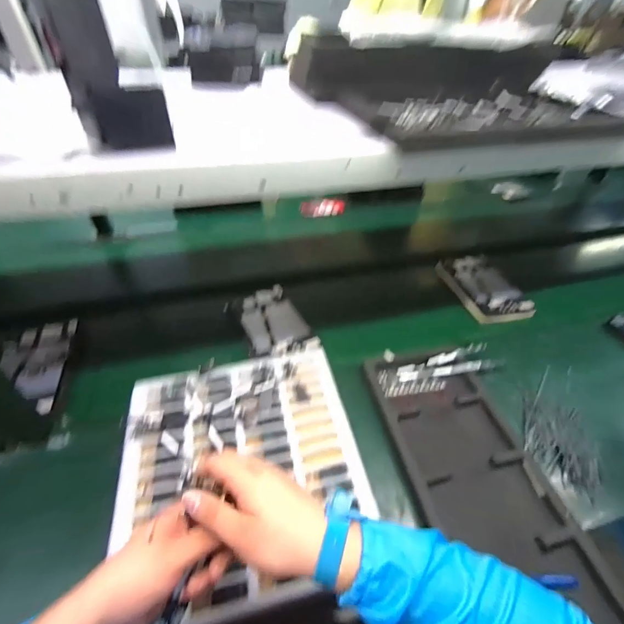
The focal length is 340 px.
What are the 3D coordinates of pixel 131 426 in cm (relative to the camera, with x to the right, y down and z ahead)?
(-28.6, 17.9, 54.2)

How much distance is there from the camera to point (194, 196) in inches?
16.42

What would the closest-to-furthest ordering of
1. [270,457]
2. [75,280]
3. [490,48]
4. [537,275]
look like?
[270,457], [490,48], [75,280], [537,275]

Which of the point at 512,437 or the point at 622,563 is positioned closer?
the point at 512,437

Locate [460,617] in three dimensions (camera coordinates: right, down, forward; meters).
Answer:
(0.124, 0.254, 0.294)

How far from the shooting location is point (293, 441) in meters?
0.538

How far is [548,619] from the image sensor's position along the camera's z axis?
0.301 meters

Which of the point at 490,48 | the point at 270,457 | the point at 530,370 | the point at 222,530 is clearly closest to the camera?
the point at 222,530

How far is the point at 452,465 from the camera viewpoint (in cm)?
57.8

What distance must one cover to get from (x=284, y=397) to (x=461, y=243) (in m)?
1.309

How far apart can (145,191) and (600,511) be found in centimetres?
84.6

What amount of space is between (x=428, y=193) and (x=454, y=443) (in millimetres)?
1099

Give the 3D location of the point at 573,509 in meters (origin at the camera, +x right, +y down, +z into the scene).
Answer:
(0.437, 0.328, 0.577)

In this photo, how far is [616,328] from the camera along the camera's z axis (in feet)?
2.734

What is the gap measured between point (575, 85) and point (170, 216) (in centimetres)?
138.7

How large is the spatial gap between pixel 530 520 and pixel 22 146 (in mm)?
1077

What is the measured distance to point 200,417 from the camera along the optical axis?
0.556 meters

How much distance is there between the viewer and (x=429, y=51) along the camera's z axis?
0.615 meters

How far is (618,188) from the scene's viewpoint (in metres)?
1.595

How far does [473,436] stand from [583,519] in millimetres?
197

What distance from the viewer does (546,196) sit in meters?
1.648

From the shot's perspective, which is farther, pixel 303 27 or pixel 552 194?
pixel 552 194
